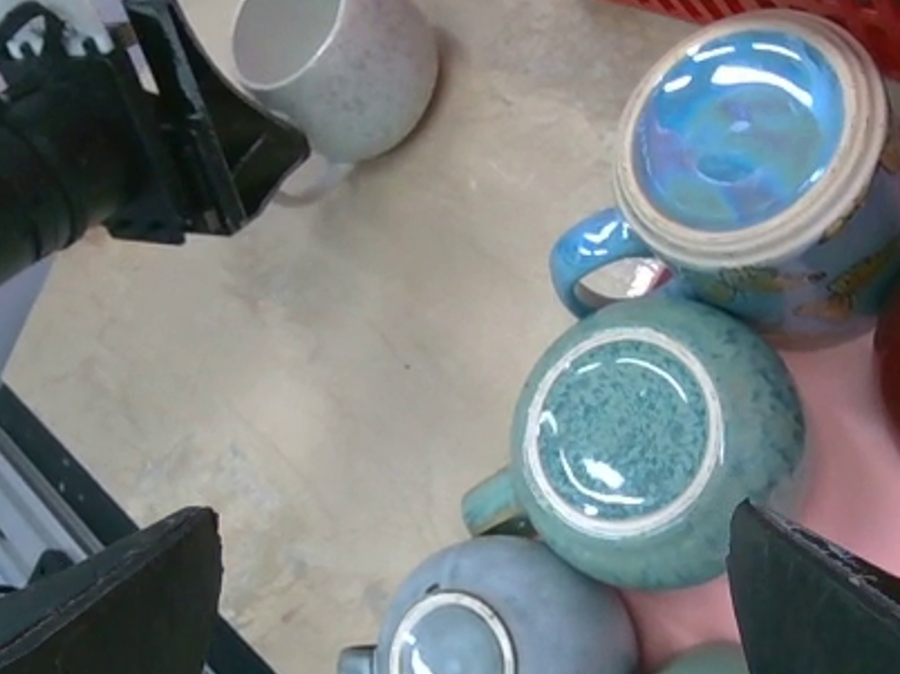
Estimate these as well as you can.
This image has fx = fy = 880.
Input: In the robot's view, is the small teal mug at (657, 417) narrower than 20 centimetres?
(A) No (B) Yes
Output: B
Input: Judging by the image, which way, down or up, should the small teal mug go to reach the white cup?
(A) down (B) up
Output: B
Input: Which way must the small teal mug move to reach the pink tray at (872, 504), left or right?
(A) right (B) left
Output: A
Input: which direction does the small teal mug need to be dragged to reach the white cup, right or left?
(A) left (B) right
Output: A
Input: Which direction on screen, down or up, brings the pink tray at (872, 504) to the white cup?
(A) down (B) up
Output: B
